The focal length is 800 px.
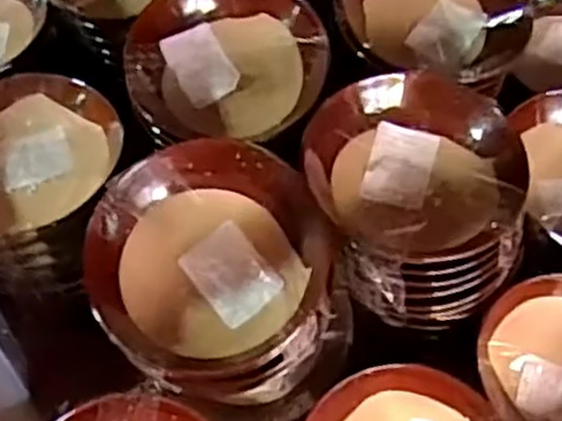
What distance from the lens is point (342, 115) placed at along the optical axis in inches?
23.40

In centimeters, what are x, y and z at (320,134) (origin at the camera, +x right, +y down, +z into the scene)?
(2.9, -5.7, 59.3)

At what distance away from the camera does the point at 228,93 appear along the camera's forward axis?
0.68 meters

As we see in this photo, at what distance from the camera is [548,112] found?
731 millimetres

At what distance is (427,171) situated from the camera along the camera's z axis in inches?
24.34

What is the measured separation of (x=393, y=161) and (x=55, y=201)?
0.28m

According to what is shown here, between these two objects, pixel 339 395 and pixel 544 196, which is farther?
pixel 544 196

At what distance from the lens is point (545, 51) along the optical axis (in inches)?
34.02

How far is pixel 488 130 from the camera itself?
58.6cm

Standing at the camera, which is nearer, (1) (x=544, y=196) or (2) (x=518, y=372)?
(2) (x=518, y=372)

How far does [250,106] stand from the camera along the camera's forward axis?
672mm

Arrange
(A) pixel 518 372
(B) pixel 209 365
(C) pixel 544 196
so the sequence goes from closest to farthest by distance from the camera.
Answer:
(B) pixel 209 365 < (A) pixel 518 372 < (C) pixel 544 196

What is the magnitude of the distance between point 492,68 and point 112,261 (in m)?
0.35

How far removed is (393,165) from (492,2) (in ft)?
0.62

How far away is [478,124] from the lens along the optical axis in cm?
58.7

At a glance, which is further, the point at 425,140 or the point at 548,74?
the point at 548,74

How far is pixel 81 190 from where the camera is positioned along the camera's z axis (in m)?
0.66

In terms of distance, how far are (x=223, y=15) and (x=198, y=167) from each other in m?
0.17

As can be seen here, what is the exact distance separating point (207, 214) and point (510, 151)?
225 millimetres

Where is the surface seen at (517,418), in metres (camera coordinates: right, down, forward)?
(0.179, 0.158, 0.607)

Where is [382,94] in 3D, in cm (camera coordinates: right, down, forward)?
(7.4, -8.4, 58.2)

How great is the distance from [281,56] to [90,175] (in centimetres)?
18.8

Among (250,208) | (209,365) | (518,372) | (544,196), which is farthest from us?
(544,196)
